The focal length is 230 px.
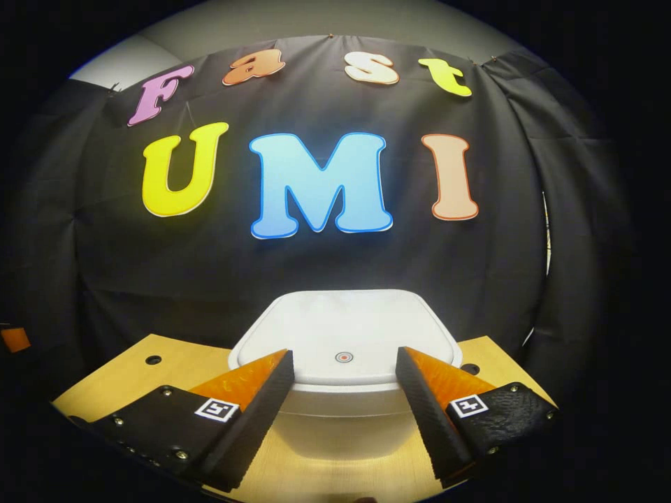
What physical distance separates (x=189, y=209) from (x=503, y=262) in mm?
907

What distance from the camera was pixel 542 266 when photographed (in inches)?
21.28

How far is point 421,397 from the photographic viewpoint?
0.083 m

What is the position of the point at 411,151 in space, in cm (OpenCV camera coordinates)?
(19.6, -30.3, 51.3)

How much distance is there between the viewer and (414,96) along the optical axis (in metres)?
0.495

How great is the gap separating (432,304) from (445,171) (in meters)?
0.428

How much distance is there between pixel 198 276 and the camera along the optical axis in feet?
1.619

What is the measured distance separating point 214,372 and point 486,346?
786 millimetres

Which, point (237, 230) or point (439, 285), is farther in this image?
point (439, 285)

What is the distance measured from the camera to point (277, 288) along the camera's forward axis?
0.515 m

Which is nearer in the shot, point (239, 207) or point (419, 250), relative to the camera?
point (239, 207)

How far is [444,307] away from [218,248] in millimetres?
633

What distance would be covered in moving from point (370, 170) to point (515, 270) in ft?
1.919

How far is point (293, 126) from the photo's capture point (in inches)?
18.62

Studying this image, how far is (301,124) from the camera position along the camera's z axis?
1.555 ft

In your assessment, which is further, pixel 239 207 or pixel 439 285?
pixel 439 285

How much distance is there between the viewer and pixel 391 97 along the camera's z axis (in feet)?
1.607

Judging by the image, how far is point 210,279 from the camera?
0.497 metres

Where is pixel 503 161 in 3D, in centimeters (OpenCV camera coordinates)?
(54.8, -34.6, 52.7)

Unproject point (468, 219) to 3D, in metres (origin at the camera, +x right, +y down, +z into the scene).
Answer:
(0.377, -0.108, 0.550)

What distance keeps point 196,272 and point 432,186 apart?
663mm
